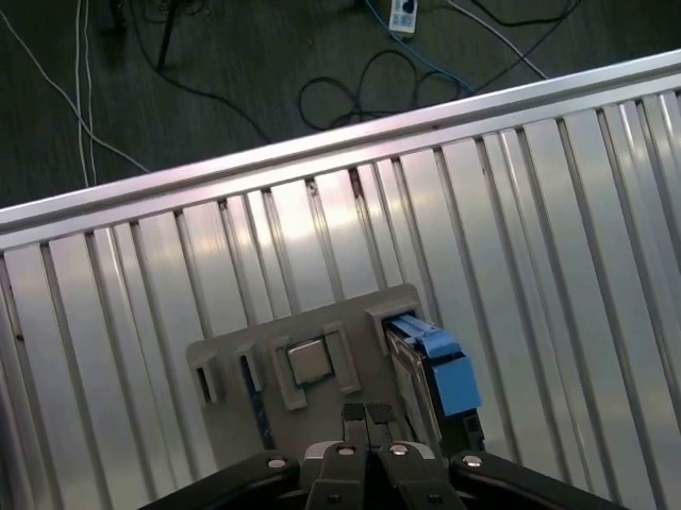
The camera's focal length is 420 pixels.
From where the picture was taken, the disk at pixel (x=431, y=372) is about 8.7 inches away.
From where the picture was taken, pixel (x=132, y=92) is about 47.7 inches away.
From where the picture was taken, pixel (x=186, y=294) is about 14.7 inches away.
